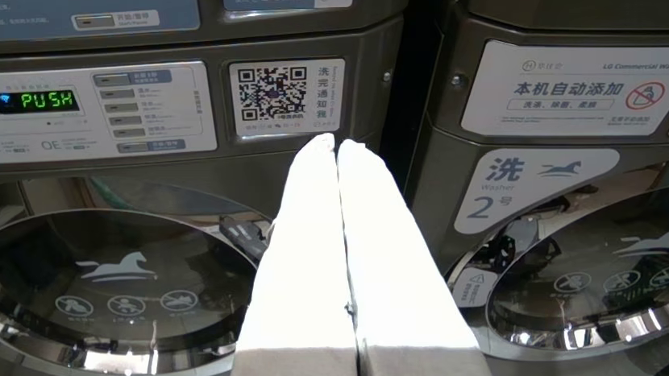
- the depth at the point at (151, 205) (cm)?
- roughly 57.3 cm
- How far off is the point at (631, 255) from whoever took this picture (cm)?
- roughly 77.8 cm
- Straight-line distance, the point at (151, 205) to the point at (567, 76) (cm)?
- roughly 43.4 cm
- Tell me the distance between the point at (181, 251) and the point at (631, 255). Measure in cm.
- roughly 62.1 cm
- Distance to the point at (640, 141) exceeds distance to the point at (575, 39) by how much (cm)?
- roughly 10.2 cm
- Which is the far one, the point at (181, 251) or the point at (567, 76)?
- the point at (181, 251)
